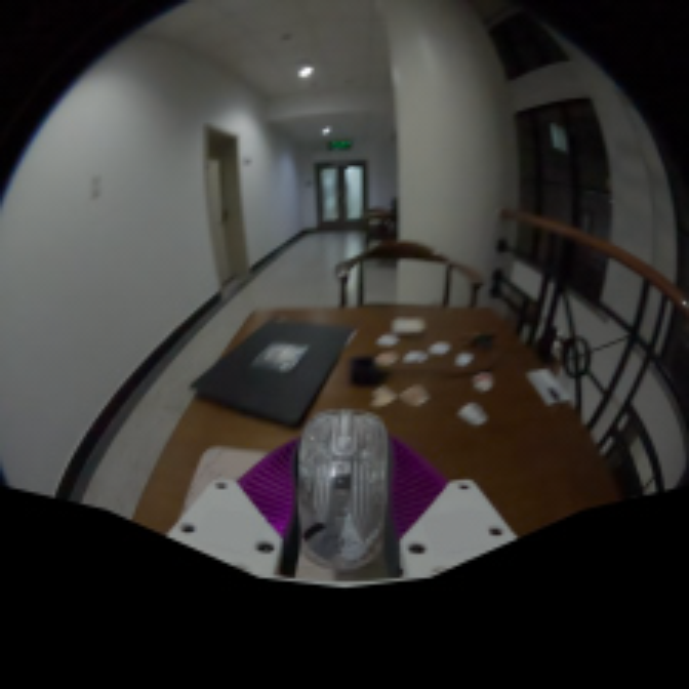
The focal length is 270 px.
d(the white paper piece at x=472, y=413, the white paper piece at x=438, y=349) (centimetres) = 19
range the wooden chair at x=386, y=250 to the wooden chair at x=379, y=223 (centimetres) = 337
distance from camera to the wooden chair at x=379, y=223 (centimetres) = 429
